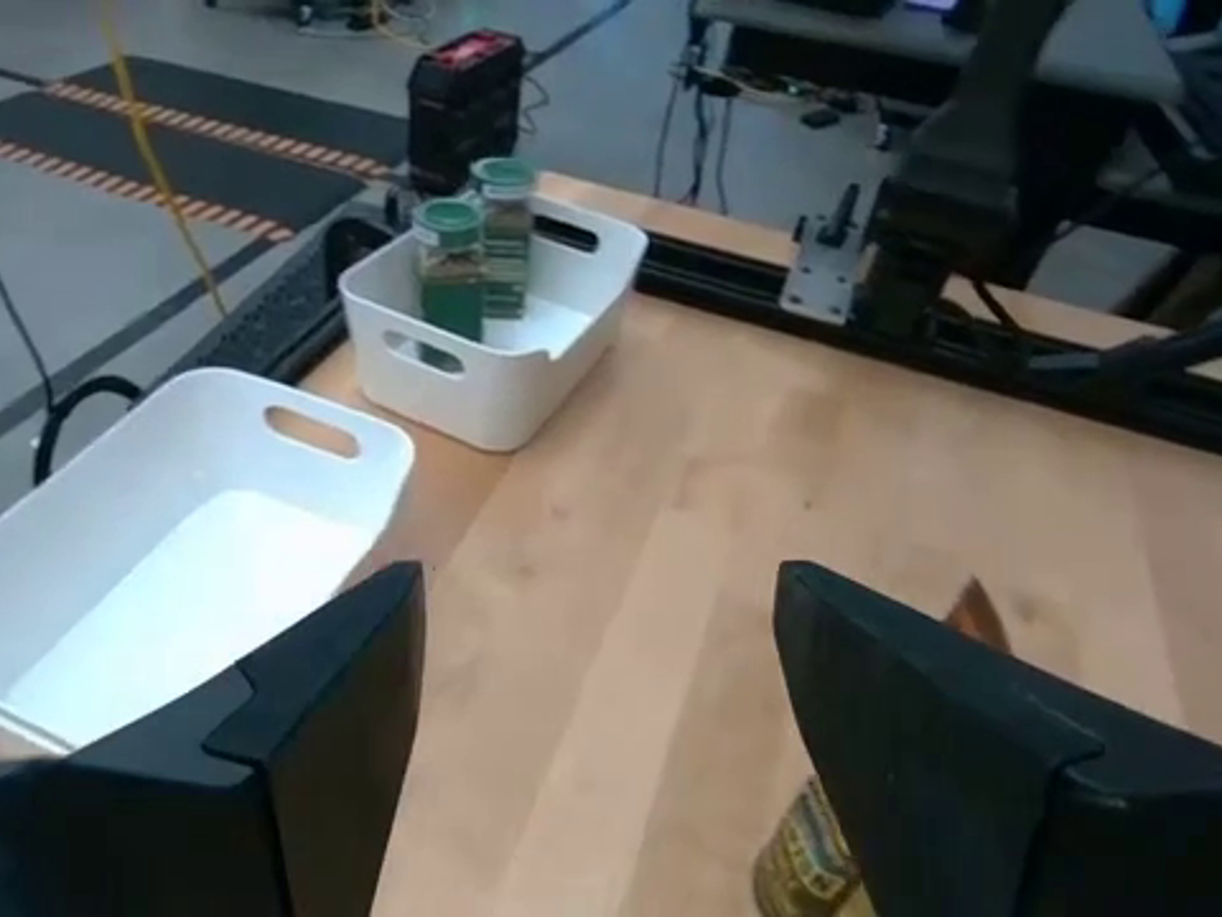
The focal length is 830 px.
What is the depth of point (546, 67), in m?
3.667
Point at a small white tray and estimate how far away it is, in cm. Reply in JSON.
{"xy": [189, 538], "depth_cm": 44.1}
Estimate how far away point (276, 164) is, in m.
2.773
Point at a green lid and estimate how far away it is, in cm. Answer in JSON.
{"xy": [449, 217], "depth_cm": 51.4}
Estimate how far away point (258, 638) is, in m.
0.402
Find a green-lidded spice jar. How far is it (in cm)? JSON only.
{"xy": [505, 179], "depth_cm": 56.1}
